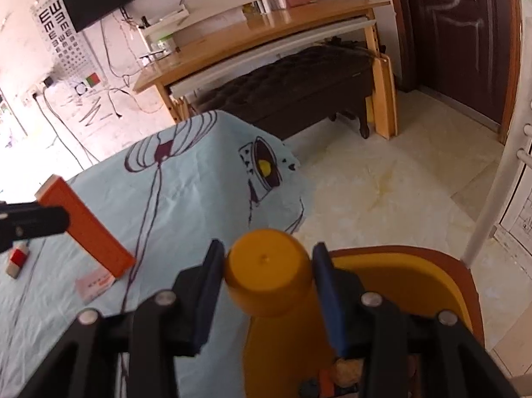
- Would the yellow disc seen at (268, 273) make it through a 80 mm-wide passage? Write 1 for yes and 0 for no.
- 1
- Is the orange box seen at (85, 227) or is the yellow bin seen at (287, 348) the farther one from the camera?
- the yellow bin
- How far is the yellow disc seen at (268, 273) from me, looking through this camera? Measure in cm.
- 10.1 cm
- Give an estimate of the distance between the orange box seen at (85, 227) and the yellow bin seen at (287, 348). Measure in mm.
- 276 mm
